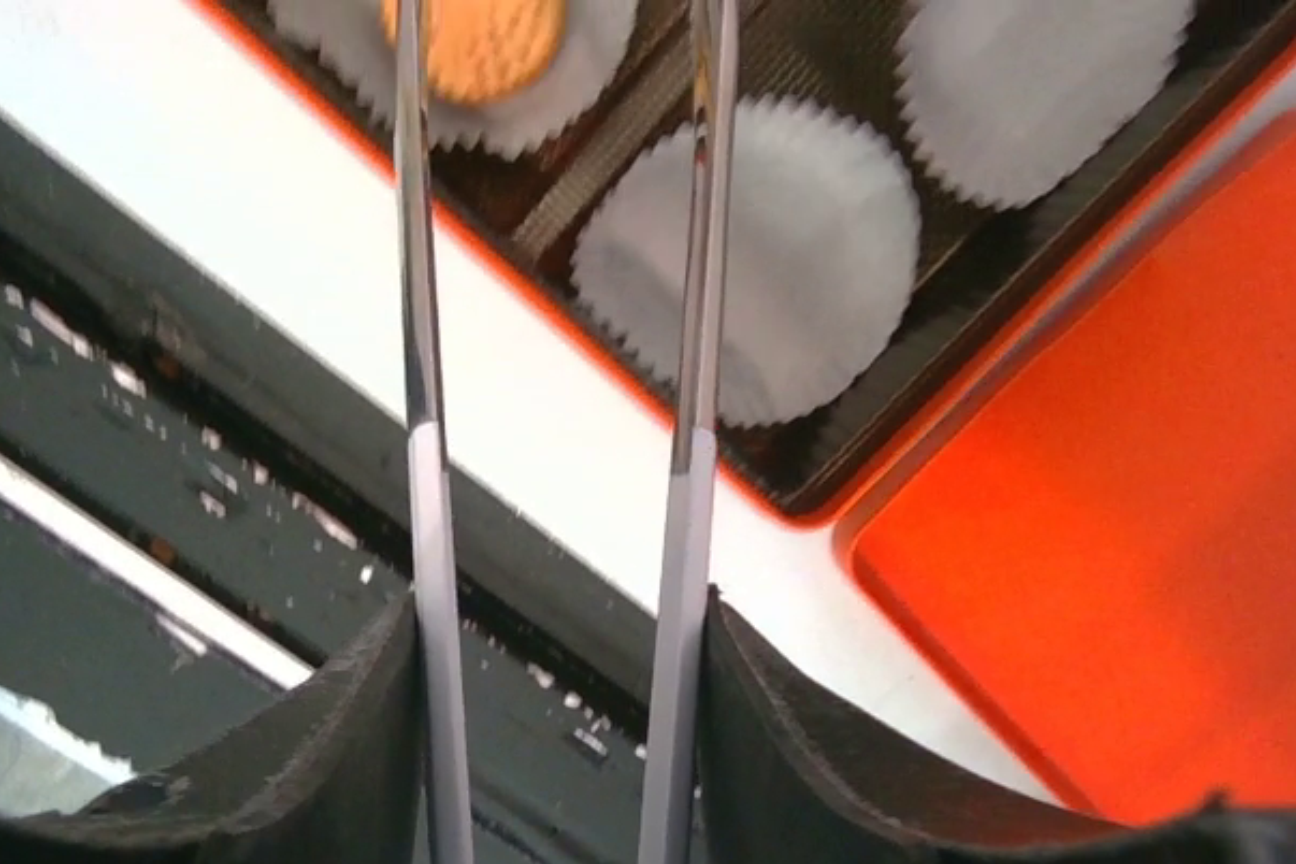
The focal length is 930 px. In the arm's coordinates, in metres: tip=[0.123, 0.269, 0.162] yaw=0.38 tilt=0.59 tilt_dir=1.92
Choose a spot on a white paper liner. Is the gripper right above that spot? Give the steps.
White paper liner: pixel (822, 192)
Spot straight below the gripper: (557, 428)
Error right in the picture ≈ 0.074 m
Error up in the picture ≈ 0.070 m
Picture right, in the arm's axes = (cos(yaw), sin(yaw)) = (cos(0.38), sin(0.38)) = (0.929, 0.371)
Picture up, in the arm's axes = (-sin(yaw), cos(yaw)) = (-0.371, 0.929)
Move = error right · picture right + error up · picture up = 0.074 · (0.929, 0.371) + 0.070 · (-0.371, 0.929) = (0.043, 0.092) m
Goal = tip + move = (0.123, 0.269) + (0.043, 0.092) = (0.166, 0.361) m
Distance to move = √(0.043² + 0.092²) = 0.102 m
Lined up (within 0.02 m)? 0.102 ≥ 0.02, so no
